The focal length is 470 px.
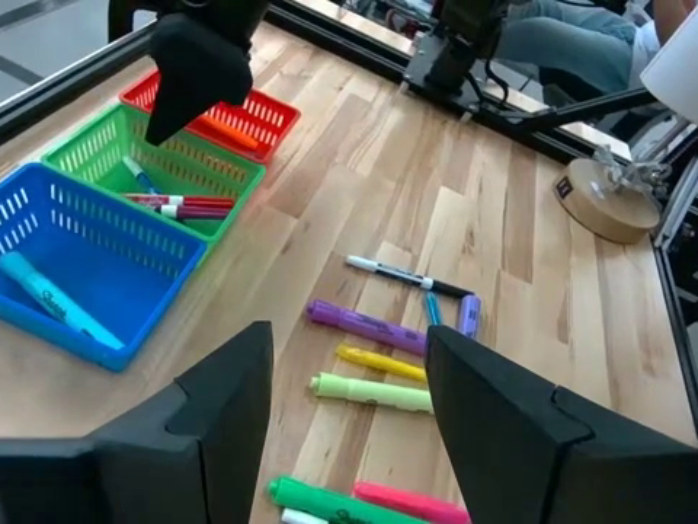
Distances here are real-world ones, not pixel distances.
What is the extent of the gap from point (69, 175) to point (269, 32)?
49.1 centimetres

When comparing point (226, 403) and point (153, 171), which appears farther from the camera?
point (153, 171)

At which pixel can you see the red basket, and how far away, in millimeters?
(262, 118), 517 millimeters

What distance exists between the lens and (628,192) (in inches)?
27.51

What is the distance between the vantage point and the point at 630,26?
188.0cm

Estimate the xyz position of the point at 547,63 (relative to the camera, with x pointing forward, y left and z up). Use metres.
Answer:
(1.921, -0.783, 0.787)

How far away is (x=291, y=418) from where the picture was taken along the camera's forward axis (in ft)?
1.153

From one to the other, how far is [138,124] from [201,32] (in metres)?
0.201

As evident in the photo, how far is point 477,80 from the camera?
2.550ft

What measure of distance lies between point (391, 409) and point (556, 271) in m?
0.310

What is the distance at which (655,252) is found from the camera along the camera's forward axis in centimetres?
69.1

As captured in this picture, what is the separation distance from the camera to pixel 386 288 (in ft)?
1.541

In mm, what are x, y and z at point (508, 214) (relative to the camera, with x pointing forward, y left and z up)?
(628, -206, 61)

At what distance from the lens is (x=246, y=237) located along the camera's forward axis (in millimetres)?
449

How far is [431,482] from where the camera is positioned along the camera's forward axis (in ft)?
1.178

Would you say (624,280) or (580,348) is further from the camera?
(624,280)

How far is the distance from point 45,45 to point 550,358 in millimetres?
2208

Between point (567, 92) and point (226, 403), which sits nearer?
point (226, 403)
